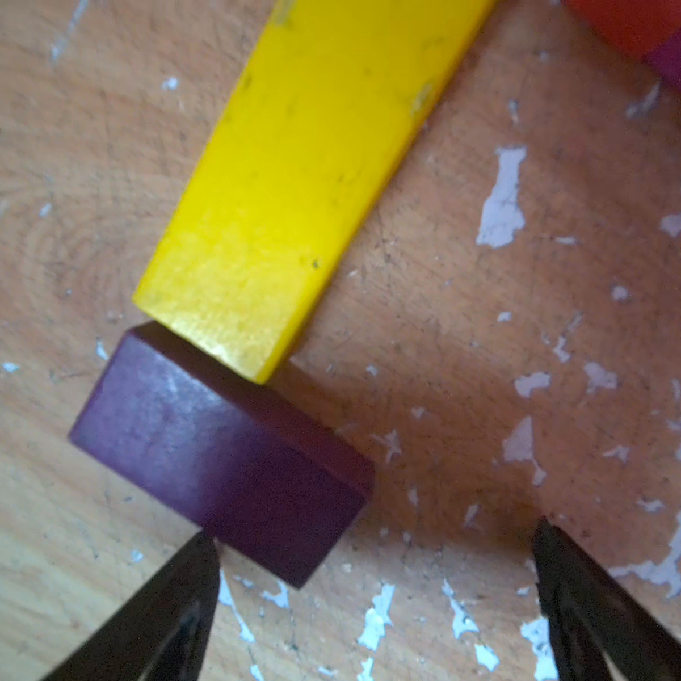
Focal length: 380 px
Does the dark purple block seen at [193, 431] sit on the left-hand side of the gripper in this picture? Yes.
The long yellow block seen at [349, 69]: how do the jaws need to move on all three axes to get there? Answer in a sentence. Using the gripper's own axes, the move from the fingertips to the long yellow block seen at [349, 69] is 0.6 cm left, 9.6 cm up and 1.6 cm forward.
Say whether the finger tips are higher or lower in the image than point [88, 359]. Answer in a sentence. In the image, the finger tips appear lower than point [88, 359].
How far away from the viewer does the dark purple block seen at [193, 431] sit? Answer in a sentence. Seen from the camera, the dark purple block seen at [193, 431] lies at a depth of 8.0 cm.
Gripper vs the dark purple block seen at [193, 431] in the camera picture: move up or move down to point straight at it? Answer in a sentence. To be aimed dead at the dark purple block seen at [193, 431], I should move in my camera view up.
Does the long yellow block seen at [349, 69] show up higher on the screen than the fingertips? Yes.
